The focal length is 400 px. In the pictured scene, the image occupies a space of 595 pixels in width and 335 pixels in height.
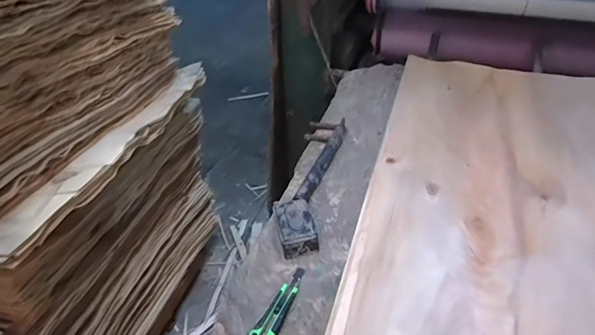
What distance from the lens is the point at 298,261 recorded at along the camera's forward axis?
80.6 cm

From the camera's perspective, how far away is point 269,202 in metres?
1.91

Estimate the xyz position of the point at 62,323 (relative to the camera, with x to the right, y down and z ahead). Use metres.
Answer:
(-0.563, 0.375, 0.946)

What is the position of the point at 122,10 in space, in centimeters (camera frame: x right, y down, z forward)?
(-44.4, -39.6, 100.9)

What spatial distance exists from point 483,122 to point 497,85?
19.3 centimetres

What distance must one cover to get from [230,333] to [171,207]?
823mm

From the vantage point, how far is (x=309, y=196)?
910 millimetres

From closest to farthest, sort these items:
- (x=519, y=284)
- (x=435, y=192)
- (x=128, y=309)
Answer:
(x=519, y=284)
(x=435, y=192)
(x=128, y=309)

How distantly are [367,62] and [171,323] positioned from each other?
1360 millimetres

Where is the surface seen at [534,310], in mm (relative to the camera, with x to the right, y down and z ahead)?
(404, 244, 680)

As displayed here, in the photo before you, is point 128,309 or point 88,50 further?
point 128,309

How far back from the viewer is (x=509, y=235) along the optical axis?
0.78 metres

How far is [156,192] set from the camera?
1.30 m

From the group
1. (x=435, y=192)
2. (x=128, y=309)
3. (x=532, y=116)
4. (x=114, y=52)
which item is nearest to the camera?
(x=435, y=192)

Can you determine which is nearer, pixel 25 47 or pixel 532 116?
pixel 25 47

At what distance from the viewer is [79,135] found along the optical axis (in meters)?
0.95

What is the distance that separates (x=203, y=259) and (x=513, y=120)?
1283 millimetres

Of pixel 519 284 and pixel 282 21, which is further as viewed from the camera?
pixel 282 21

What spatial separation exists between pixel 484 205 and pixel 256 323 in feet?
1.75

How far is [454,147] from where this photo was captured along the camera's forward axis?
1020mm

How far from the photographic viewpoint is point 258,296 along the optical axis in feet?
2.47

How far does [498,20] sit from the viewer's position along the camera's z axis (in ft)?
4.35

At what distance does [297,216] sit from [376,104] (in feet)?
1.78
